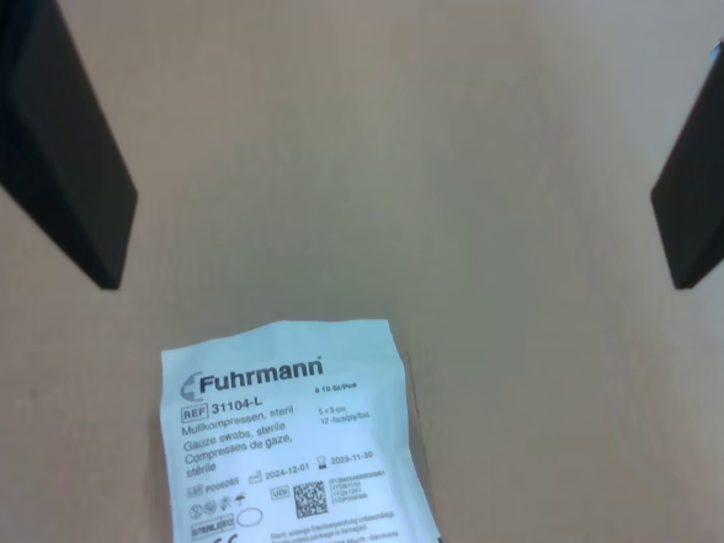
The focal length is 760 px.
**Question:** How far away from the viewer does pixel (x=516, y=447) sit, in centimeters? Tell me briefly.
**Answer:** Looks like 24.9 cm.

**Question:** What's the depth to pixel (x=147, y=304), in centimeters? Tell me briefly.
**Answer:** About 26.2 cm from the camera.

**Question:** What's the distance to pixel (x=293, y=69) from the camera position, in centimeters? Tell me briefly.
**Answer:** I'd say 34.2 cm.

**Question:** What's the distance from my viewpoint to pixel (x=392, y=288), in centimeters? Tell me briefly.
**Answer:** Approximately 28.0 cm.

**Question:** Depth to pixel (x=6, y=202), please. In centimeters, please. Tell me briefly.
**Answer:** 27.9 cm.

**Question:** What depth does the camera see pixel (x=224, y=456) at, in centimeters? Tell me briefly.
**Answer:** That's 22.3 cm.

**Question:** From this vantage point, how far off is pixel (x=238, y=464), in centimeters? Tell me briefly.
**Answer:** Looks like 22.2 cm.

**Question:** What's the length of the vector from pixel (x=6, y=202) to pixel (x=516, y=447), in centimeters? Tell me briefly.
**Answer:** That's roughly 19.9 cm.

